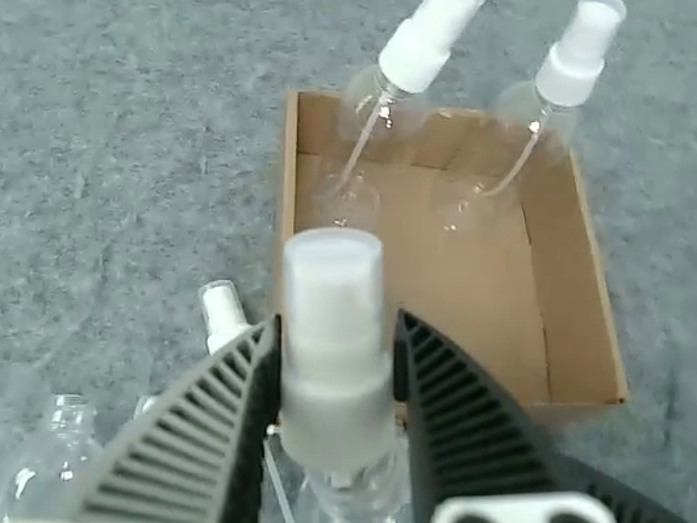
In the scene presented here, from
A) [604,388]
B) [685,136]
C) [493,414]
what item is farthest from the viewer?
[685,136]

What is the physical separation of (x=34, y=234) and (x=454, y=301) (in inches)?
9.64

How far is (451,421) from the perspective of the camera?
101mm

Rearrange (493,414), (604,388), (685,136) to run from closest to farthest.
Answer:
(493,414), (604,388), (685,136)

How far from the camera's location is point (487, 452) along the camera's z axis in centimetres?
9.2

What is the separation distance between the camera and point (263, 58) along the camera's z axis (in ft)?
1.392

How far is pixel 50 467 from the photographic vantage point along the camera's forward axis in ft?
0.938

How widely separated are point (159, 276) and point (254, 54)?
181 mm

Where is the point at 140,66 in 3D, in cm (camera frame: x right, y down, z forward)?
(-13.9, -13.1, 40.3)

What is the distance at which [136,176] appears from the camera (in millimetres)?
365

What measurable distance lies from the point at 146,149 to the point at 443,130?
18.5cm

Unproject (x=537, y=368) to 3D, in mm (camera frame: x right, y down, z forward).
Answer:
(112, 63, 348)

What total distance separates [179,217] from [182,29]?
0.153 m

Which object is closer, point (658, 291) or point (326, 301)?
point (326, 301)

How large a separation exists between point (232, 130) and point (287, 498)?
0.230m

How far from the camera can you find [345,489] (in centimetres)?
14.3

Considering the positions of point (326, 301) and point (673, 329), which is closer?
point (326, 301)

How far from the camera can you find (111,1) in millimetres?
425

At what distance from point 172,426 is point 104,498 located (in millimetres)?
16

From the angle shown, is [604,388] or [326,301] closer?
[326,301]

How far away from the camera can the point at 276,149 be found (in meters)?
0.388

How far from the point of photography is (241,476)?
3.65 inches

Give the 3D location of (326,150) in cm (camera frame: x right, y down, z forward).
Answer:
(-1.4, -7.0, 37.6)
